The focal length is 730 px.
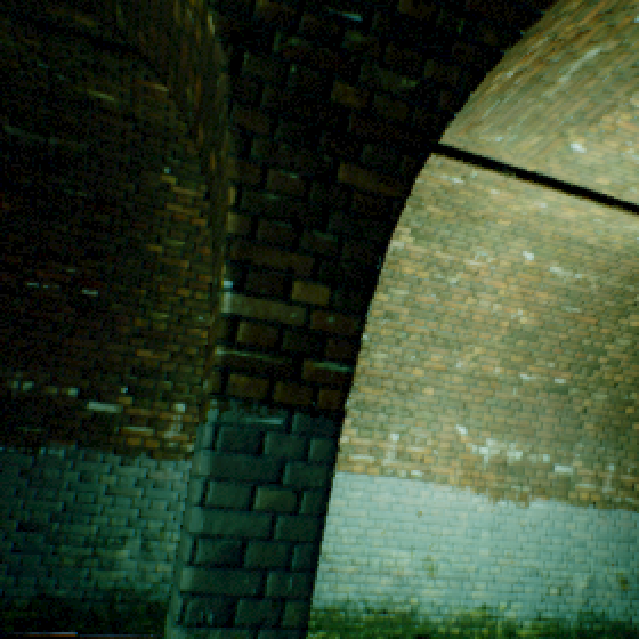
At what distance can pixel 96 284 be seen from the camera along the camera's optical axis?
7265 millimetres

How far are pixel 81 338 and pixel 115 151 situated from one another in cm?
182

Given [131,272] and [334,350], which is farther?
[131,272]

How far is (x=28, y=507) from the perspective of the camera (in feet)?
23.3

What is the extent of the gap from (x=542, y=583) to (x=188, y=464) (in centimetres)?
410

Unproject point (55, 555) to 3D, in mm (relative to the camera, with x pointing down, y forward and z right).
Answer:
(2099, 7059, -2228)

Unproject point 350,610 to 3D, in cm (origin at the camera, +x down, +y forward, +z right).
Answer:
(297, 747, 36)

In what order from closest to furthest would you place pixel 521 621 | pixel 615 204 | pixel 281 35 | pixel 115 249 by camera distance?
pixel 281 35, pixel 615 204, pixel 115 249, pixel 521 621

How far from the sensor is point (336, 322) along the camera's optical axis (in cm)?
273

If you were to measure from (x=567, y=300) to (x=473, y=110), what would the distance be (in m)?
4.24

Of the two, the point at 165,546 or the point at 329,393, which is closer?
the point at 329,393

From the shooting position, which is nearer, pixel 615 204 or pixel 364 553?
pixel 615 204

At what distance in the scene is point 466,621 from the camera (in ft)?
25.2

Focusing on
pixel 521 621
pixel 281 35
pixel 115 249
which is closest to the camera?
pixel 281 35

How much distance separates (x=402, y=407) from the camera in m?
7.90

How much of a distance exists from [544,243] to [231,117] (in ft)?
16.5

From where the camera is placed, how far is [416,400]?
7.93 m

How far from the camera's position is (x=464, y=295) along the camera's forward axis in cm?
759

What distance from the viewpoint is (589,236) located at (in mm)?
6582

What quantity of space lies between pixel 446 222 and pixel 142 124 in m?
2.72

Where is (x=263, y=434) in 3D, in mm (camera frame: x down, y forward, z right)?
(402, 2624, -169)

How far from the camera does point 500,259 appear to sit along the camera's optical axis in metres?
7.27

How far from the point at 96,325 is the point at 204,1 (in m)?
5.08
